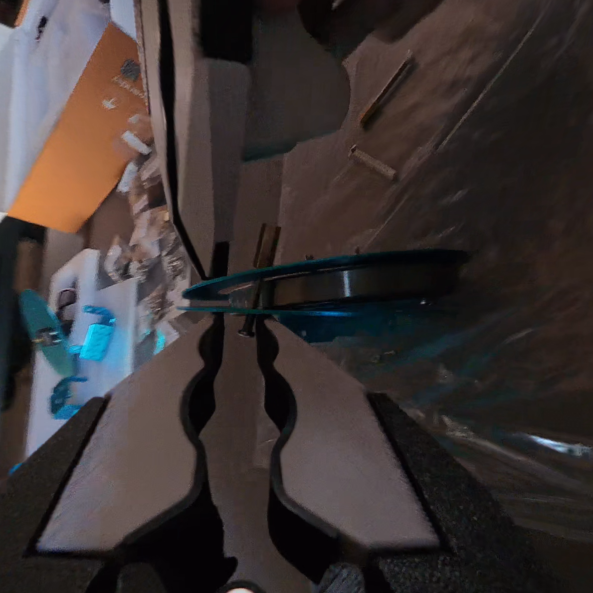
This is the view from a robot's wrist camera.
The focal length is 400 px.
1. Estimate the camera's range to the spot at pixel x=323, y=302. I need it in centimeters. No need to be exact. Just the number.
14
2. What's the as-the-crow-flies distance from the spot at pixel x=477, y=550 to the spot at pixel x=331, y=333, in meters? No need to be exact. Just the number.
0.11
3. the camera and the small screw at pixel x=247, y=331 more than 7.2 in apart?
No
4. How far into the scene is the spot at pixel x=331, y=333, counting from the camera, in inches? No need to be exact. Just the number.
7
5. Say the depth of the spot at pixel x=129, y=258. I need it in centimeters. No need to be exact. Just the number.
42
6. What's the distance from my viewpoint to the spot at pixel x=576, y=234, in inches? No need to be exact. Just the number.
7
